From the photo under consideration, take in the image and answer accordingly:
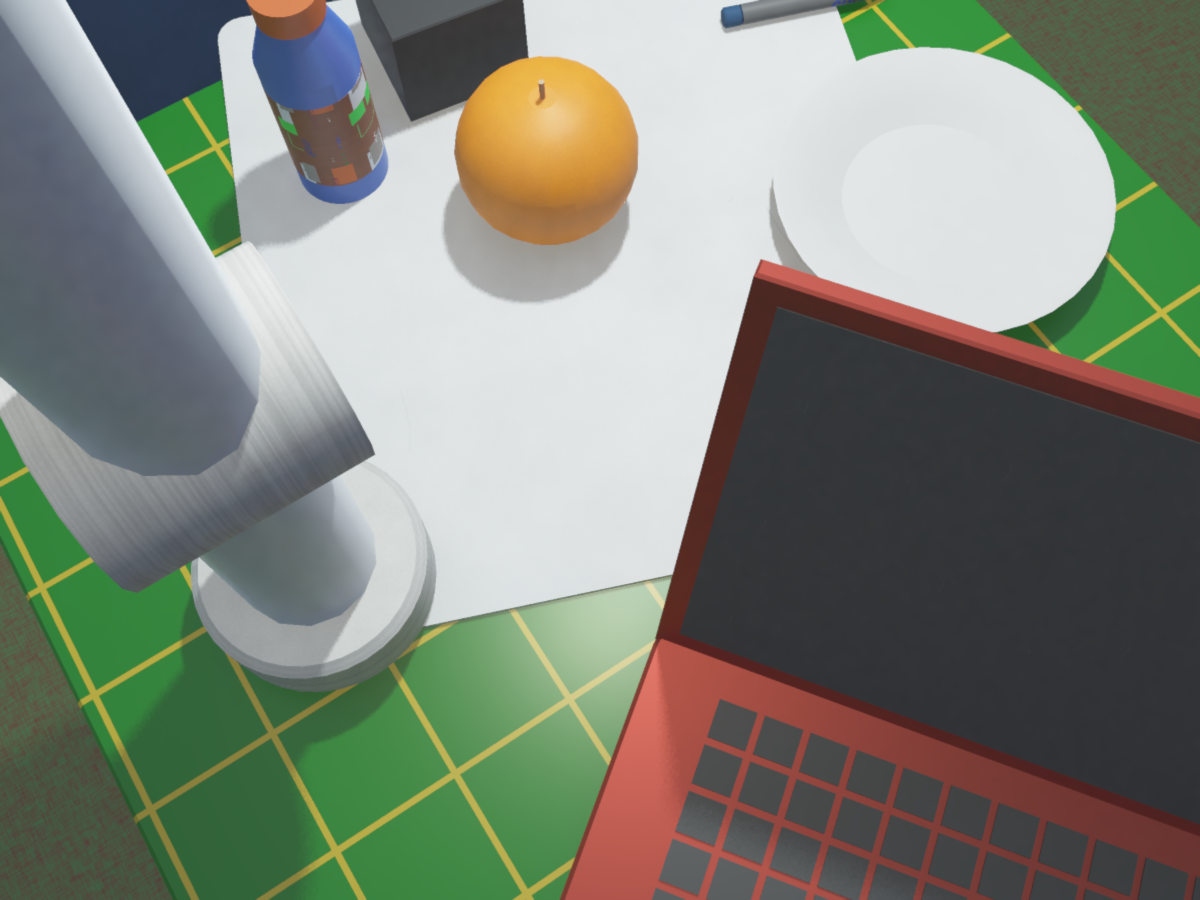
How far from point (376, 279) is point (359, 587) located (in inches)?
6.62

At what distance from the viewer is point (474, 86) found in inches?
23.58

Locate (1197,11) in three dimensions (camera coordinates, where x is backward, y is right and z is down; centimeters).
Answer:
(-181.7, 90.0, -66.0)

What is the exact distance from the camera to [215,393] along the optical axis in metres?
0.29

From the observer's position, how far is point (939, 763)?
1.554 feet

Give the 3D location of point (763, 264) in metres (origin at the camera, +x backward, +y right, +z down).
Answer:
(-0.341, 0.046, -0.053)

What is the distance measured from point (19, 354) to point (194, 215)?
1.198 ft

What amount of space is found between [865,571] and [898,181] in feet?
0.80

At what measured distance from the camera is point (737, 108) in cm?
60.3

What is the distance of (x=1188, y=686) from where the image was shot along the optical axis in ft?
1.31

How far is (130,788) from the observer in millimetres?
484

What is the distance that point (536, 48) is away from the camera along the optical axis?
0.62 metres

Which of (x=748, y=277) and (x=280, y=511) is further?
(x=748, y=277)

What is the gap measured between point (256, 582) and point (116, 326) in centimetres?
18.3

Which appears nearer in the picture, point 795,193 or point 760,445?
point 760,445

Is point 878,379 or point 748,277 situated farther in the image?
point 748,277

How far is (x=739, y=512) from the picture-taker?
0.42 metres
